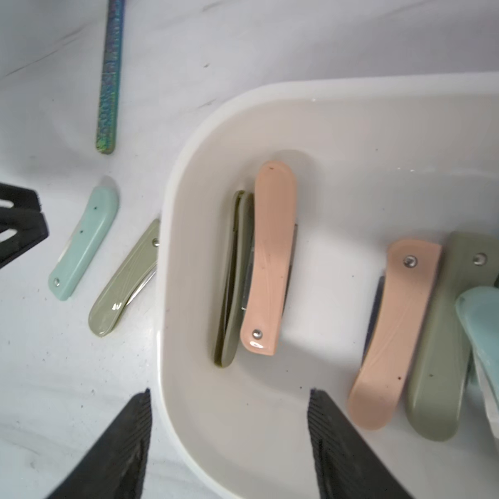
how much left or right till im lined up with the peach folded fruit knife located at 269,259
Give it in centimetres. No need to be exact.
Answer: right 2
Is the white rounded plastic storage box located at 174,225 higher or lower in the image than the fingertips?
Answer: Higher.
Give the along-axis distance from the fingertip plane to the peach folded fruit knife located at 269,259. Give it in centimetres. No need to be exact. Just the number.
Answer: 7
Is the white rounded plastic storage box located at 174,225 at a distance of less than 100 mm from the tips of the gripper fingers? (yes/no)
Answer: Yes.
